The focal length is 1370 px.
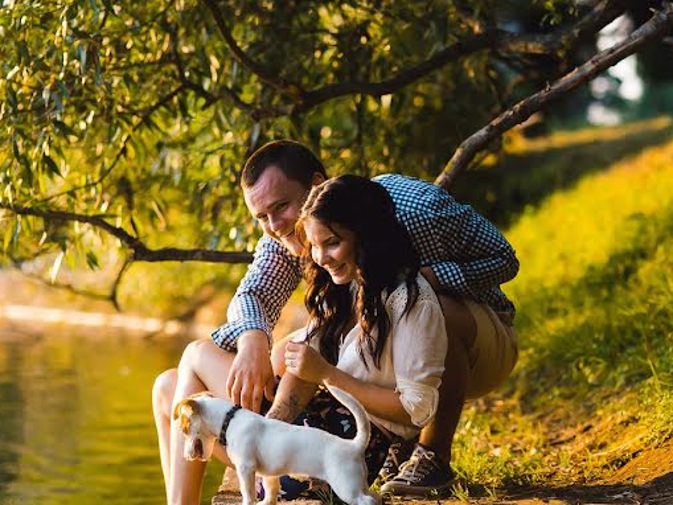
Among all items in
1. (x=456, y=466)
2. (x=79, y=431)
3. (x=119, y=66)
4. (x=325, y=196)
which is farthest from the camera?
(x=79, y=431)

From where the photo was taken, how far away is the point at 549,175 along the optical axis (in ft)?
55.0

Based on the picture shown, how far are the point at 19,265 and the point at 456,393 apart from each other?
14.5 ft

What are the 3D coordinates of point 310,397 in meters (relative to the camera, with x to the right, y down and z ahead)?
(-0.09, 0.51, 4.86)

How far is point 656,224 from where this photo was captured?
10097mm

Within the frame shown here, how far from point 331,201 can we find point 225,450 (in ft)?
3.25

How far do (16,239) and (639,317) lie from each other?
12.2ft

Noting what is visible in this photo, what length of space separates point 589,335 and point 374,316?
4.21m

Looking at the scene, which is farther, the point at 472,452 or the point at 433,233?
the point at 472,452

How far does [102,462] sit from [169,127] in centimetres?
251

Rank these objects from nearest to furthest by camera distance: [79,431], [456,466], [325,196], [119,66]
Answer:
[325,196], [456,466], [119,66], [79,431]

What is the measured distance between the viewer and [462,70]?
9955 mm

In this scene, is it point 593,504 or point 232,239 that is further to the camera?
point 232,239

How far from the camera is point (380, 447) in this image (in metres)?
5.01

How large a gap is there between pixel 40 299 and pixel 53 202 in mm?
14030

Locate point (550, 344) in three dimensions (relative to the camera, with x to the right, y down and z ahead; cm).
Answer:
(142, 61, 907)

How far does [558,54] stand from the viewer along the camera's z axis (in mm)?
7444

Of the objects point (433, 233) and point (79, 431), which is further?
point (79, 431)

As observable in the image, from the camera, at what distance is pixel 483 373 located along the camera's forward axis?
5469mm

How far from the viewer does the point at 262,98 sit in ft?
26.8

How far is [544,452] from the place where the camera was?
7.03 m

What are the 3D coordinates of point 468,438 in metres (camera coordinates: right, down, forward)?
(0.74, 1.05, 7.70)

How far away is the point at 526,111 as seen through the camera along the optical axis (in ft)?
20.9
